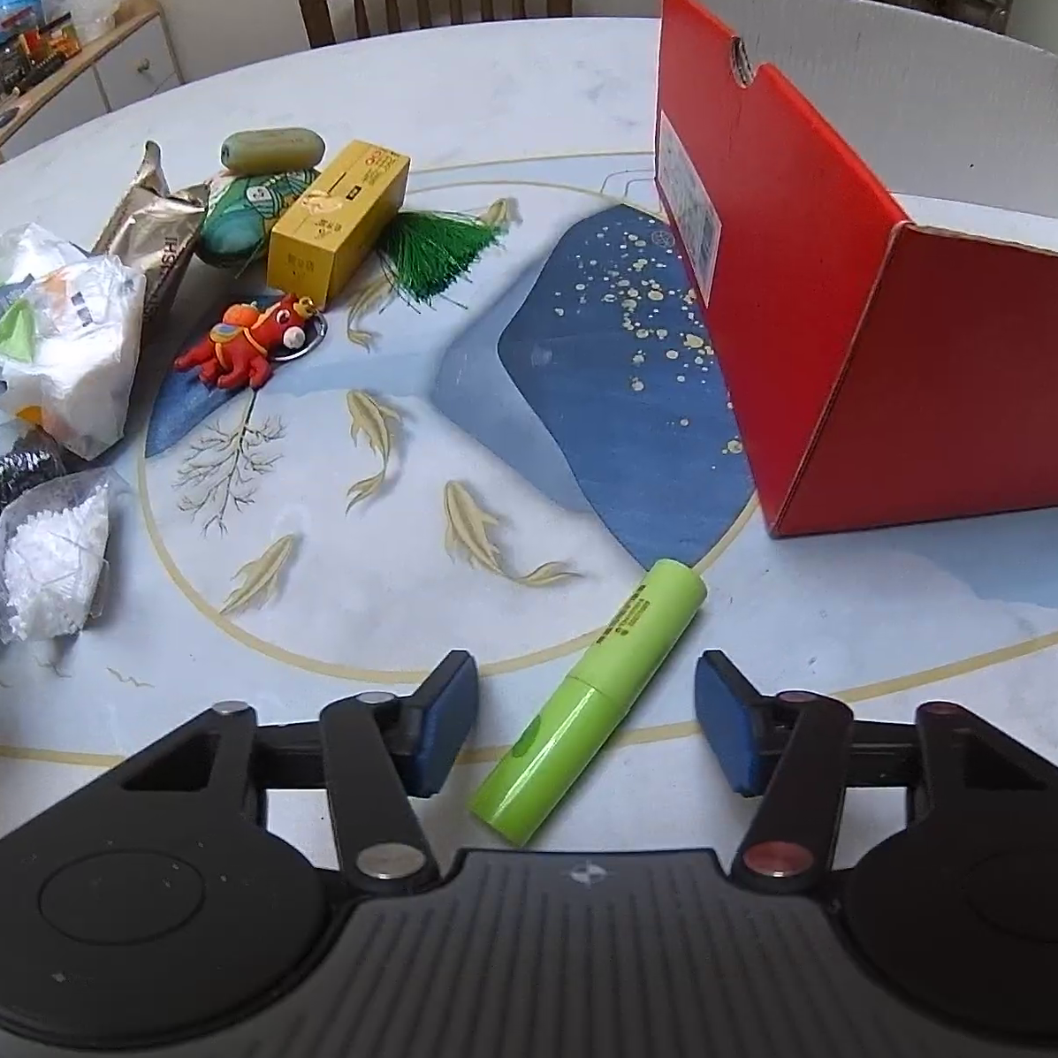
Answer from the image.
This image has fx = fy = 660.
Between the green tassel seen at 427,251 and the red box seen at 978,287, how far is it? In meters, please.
0.222m
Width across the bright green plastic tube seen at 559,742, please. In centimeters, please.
1.7cm
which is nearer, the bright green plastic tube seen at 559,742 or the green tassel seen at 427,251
the bright green plastic tube
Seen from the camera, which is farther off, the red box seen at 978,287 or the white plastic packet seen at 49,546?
the white plastic packet
